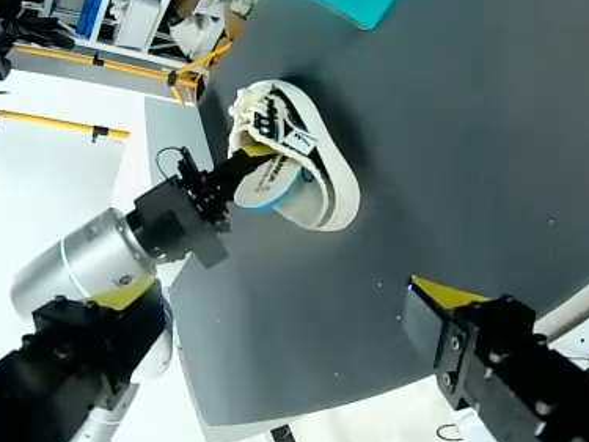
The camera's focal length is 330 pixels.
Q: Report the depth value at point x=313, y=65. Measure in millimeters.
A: approx. 426 mm
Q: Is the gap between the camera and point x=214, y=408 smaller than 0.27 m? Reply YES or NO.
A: NO
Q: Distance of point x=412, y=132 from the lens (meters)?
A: approx. 0.311 m
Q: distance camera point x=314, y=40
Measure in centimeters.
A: approx. 42.2 cm
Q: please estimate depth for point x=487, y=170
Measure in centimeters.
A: approx. 25.2 cm
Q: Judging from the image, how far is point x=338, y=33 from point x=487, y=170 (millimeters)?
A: approx. 272 mm
